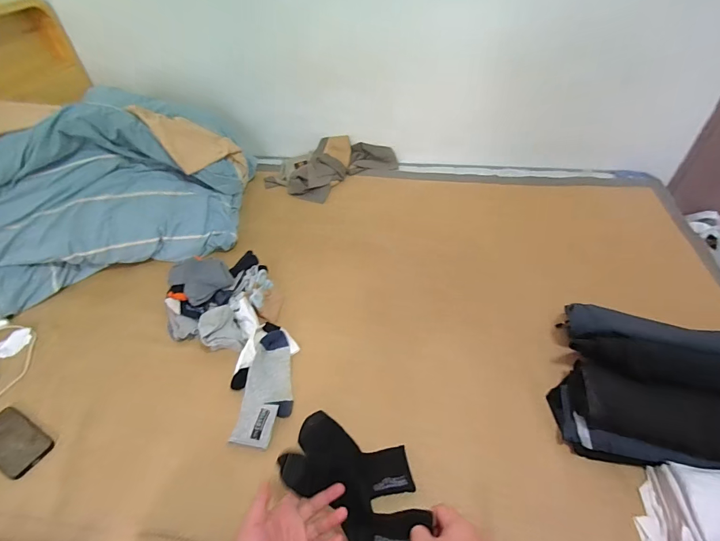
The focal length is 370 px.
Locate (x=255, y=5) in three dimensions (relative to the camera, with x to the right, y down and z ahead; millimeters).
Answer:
(-317, -802, 1117)

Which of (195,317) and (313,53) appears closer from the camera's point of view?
(195,317)

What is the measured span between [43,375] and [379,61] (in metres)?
1.22

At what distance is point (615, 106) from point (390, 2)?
734 millimetres

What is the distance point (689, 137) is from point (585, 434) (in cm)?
96.5

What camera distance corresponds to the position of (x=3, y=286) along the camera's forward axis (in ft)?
2.73

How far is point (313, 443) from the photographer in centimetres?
65.0

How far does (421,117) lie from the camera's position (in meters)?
1.27

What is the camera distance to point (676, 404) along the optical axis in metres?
0.57

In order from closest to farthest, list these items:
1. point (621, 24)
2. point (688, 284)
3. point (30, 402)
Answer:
point (30, 402) < point (688, 284) < point (621, 24)

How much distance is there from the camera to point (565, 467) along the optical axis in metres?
0.59

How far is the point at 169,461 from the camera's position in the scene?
25.63 inches

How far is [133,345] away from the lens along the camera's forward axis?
808mm

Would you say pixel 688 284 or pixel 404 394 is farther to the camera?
pixel 688 284

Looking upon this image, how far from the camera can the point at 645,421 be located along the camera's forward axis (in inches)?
22.65

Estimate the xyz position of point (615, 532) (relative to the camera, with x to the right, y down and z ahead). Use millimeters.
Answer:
(364, 373, 526)

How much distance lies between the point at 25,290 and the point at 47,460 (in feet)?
1.41

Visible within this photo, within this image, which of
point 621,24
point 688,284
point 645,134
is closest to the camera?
point 688,284

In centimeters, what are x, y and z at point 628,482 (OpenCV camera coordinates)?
(42.4, 33.5, 58.3)

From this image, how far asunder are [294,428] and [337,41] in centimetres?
114.1

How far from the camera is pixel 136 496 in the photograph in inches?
24.13

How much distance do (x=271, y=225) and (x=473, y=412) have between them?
724 mm
